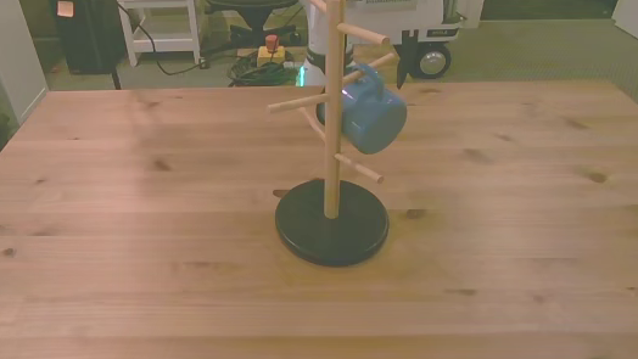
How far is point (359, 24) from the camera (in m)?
0.721
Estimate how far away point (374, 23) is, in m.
0.720
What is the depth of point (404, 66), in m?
0.756
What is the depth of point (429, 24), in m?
0.722
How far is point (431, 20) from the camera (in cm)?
71.8
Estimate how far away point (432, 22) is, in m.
0.720
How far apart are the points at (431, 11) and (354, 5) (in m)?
0.116
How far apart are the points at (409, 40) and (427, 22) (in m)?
0.038
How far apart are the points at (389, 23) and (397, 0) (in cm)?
3.5
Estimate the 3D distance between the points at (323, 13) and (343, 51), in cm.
7.1
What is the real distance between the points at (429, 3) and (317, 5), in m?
0.167
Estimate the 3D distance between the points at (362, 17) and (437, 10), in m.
0.112
